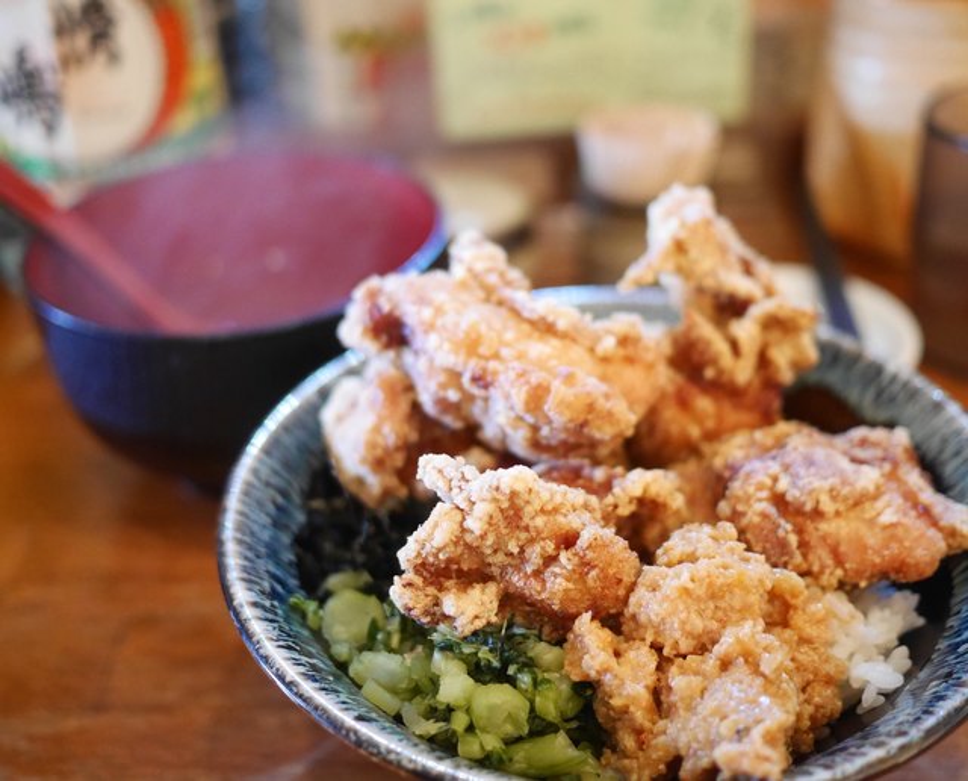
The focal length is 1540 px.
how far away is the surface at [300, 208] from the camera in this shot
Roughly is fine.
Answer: approximately 495 millimetres
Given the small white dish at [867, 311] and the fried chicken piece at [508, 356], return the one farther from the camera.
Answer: the small white dish
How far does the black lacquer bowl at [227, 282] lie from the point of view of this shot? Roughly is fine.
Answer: approximately 497 millimetres
